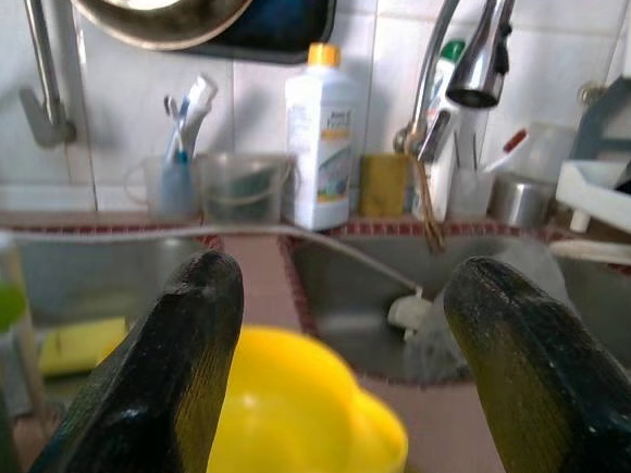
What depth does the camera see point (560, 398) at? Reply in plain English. Close to 61 millimetres.
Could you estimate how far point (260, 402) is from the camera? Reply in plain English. About 229 millimetres from the camera.
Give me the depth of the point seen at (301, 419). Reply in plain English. 215 millimetres, roughly.
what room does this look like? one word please kitchen
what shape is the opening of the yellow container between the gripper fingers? it looks rounded, with a bit that sticks out on the right side.
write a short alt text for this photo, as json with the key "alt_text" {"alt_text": "a gripper reaching toward a yellow plastic container in front of a metal sink, with a white bottle against a tiled wall"}
